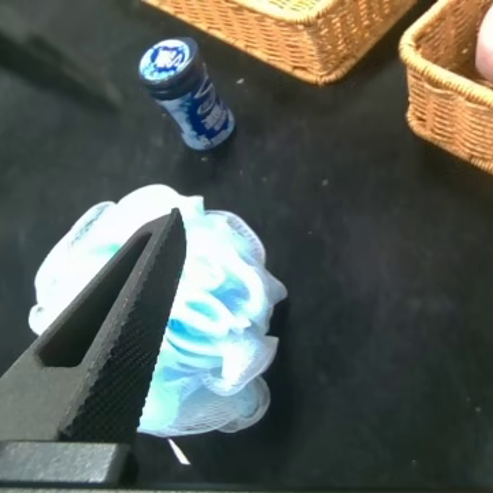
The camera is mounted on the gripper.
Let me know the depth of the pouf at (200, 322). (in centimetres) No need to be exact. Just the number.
22
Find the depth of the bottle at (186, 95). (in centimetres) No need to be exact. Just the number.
34
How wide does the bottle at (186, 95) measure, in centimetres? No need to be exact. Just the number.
4
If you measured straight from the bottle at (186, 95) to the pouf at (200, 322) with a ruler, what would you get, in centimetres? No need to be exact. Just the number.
20
